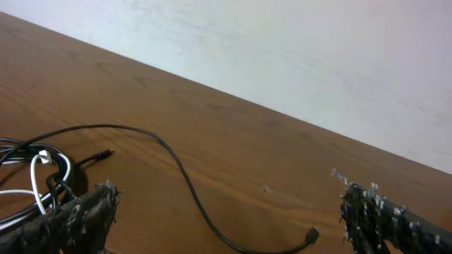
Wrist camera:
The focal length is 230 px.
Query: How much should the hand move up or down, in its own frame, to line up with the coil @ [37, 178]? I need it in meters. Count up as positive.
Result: -0.097
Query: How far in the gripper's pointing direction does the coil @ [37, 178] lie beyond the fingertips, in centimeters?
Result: 14.5
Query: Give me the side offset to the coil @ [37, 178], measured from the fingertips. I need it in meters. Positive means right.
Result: -0.221
